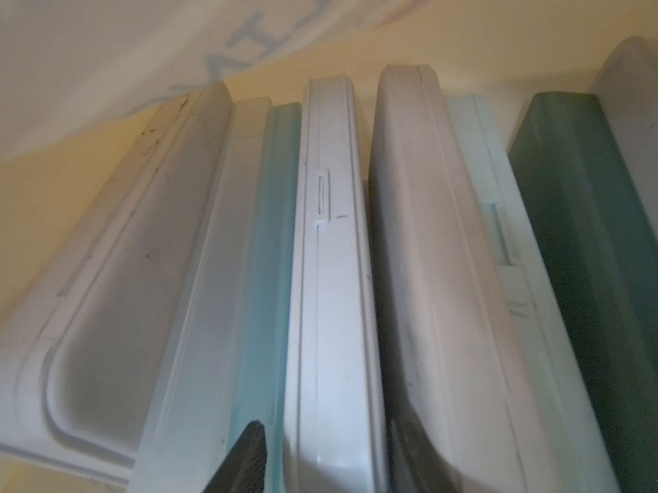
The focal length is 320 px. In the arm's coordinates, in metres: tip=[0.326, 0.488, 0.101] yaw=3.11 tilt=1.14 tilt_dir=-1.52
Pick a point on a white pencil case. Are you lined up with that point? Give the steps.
White pencil case: pixel (332, 271)
Going straight down, the gripper lands at: (330, 431)
Error right in the picture ≈ 0.005 m
Error up in the picture ≈ 0.040 m
Picture right, in the arm's axes = (cos(yaw), sin(yaw)) = (cos(3.11), sin(3.11)) = (-1.000, 0.032)
Picture up, in the arm's axes = (-sin(yaw), cos(yaw)) = (-0.032, -1.000)
Move = error right * picture right + error up * picture up = 0.005 * (-1.000, 0.032) + 0.040 * (-0.032, -1.000) = (-0.006, -0.040) m
New position = tip + move = (0.326, 0.488) + (-0.006, -0.040) = (0.320, 0.448) m
Length of the move = sqrt((-0.006)^2 + (-0.040)^2) = 0.040 m
Lined up (within 0.02 m)? 0.040 >= 0.02, so no
